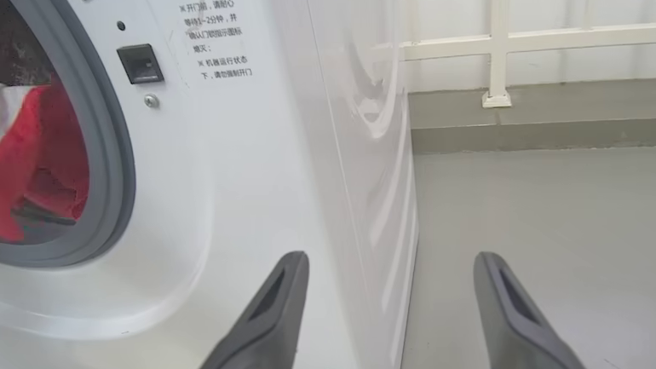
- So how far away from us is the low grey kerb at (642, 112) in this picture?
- Relative to the camera, the low grey kerb at (642, 112) sits at a depth of 90.3 centimetres.
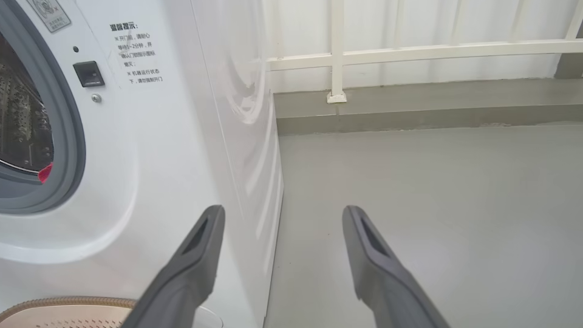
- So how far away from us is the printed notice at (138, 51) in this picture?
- Relative to the camera, the printed notice at (138, 51) sits at a depth of 22.6 centimetres.
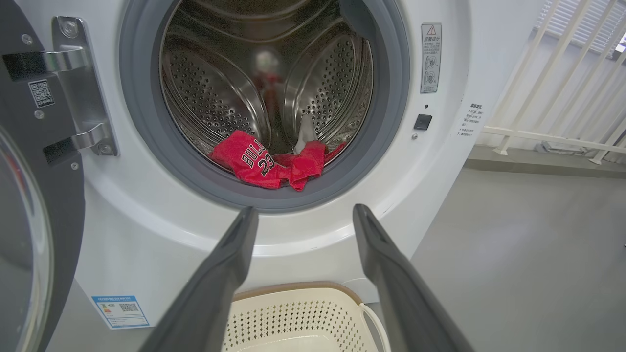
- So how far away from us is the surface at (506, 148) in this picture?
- Relative to the camera, the surface at (506, 148) sits at a depth of 141.9 centimetres.
